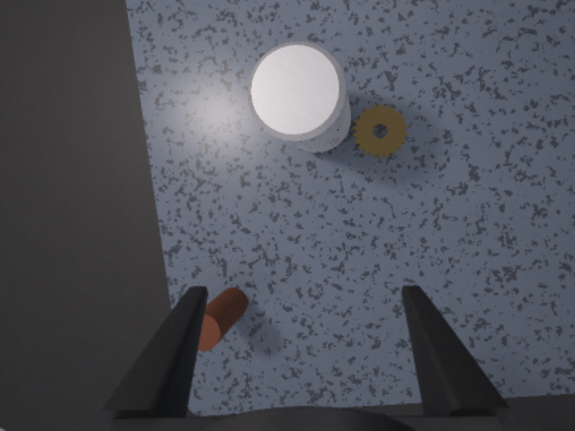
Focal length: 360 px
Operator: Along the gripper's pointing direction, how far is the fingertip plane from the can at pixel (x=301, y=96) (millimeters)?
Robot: around 132mm
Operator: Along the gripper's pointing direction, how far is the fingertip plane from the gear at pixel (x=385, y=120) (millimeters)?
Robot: around 216mm
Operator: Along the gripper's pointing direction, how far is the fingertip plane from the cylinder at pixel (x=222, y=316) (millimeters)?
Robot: around 91mm
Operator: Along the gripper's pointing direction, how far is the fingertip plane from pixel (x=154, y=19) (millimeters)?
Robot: around 320mm
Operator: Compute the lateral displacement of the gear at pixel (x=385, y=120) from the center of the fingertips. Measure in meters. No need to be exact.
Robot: right: 0.08m
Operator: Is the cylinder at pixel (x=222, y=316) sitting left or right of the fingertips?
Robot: left
